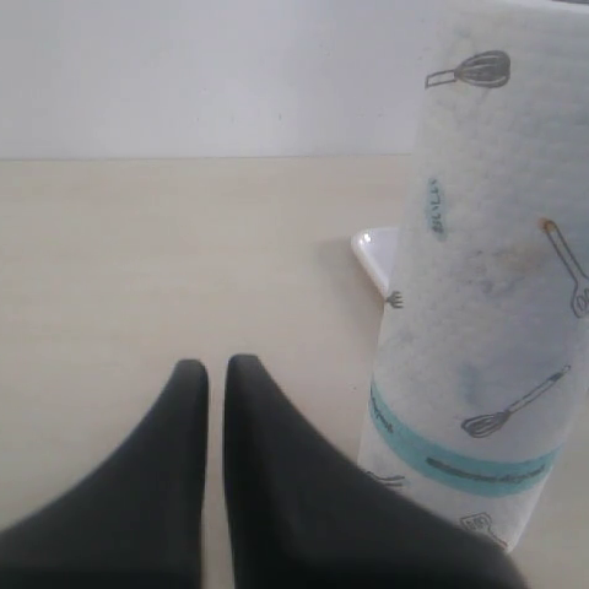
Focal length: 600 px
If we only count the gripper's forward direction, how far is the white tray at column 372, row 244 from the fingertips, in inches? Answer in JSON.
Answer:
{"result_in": 15.0}
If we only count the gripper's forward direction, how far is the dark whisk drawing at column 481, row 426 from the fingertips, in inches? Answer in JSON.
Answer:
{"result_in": 3.6}
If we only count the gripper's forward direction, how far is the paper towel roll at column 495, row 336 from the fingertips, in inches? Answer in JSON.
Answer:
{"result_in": 3.3}
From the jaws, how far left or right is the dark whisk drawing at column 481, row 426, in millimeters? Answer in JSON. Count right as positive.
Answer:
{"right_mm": 98}
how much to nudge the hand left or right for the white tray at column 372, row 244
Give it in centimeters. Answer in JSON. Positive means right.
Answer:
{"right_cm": 12.9}
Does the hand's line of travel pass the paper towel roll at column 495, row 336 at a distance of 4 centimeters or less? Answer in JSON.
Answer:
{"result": false}
